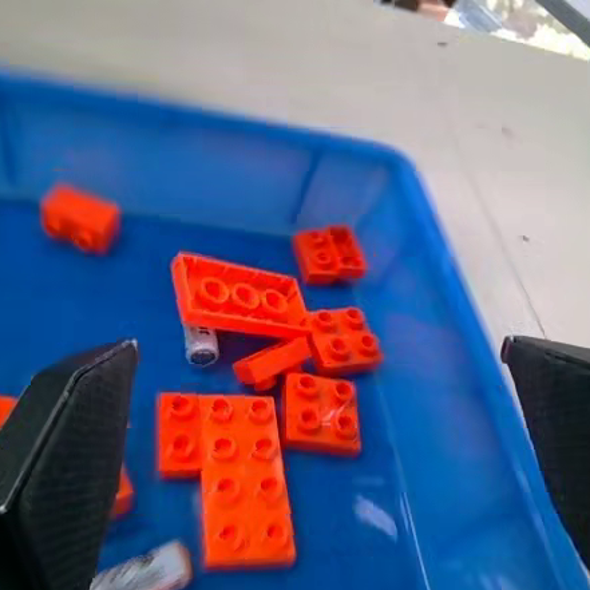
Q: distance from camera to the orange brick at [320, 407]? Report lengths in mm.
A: 219 mm
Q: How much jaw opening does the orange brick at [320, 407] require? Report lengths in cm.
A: 3.1 cm
